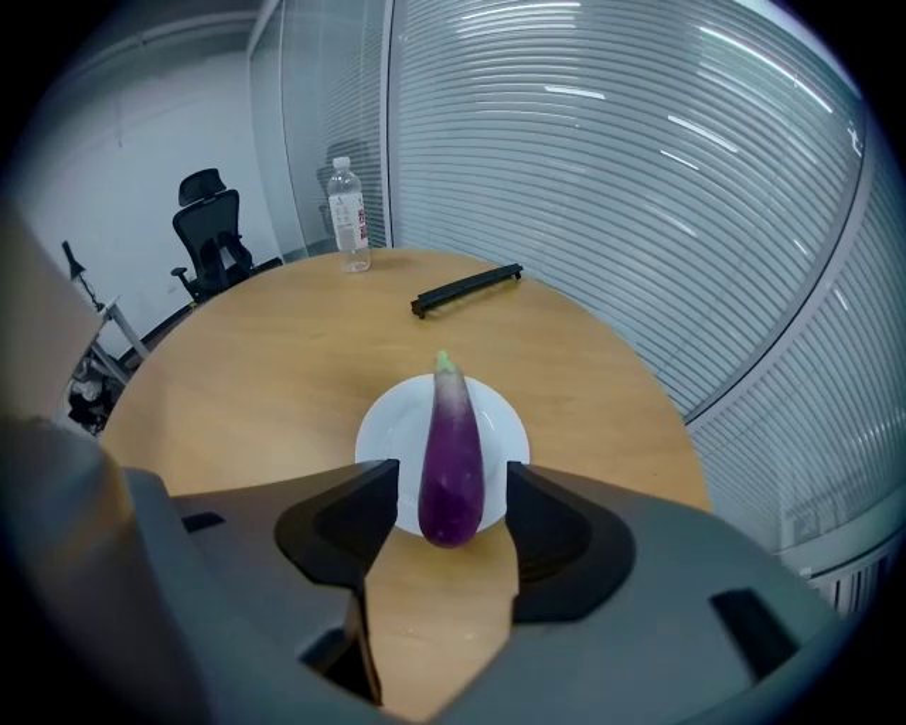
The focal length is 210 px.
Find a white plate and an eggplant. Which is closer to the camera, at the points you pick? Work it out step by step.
White plate: at (394, 426), depth ≈ 19.9 cm
Eggplant: at (450, 494), depth ≈ 12.3 cm
Depths: 12.3 < 19.9
Closer to the camera: eggplant
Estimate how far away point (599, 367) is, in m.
0.29
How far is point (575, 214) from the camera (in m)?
0.34
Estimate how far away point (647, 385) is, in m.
0.27
